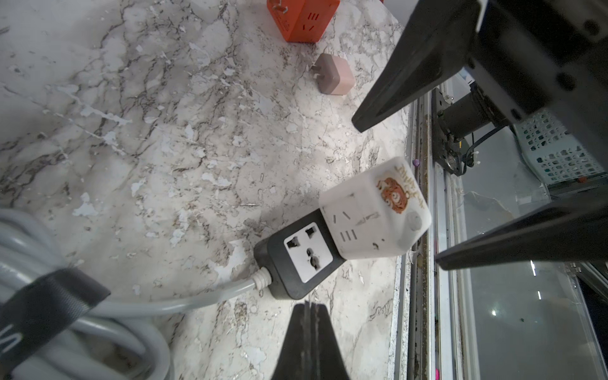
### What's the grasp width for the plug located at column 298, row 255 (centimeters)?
5.8

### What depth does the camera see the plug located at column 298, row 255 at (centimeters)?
16.2

